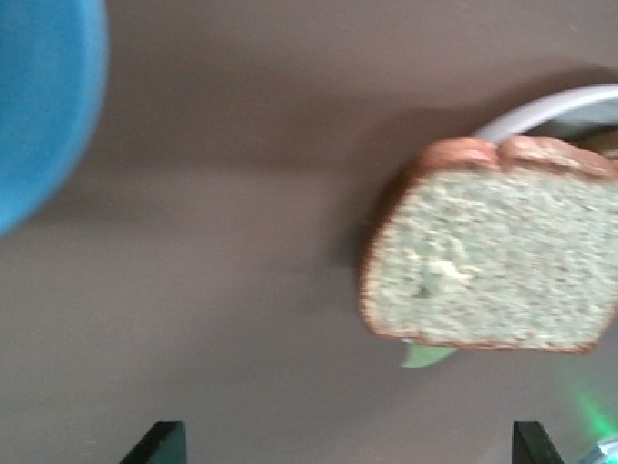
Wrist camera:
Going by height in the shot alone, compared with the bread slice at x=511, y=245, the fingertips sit lower.
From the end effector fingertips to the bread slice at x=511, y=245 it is 117 millimetres.
